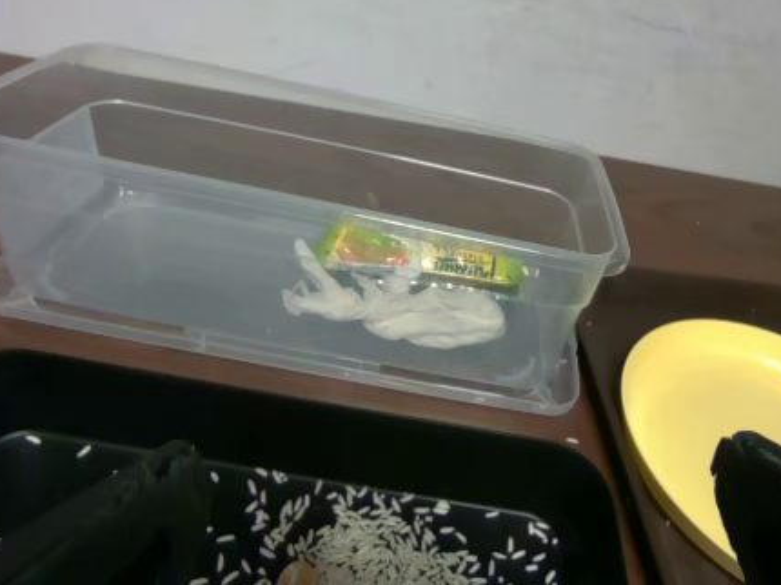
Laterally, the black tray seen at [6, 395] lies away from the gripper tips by 182 mm left.
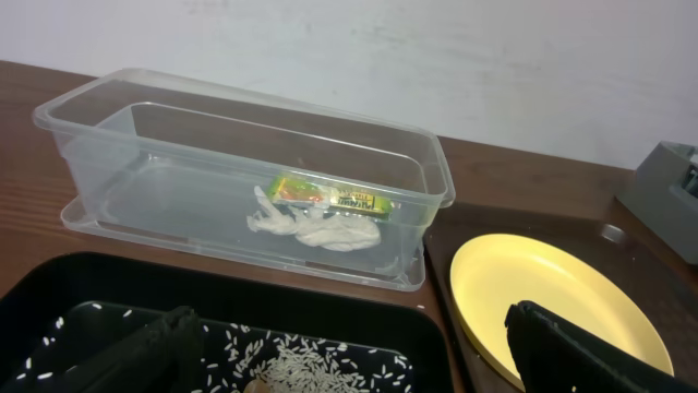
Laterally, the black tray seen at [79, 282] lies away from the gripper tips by 183 mm left.
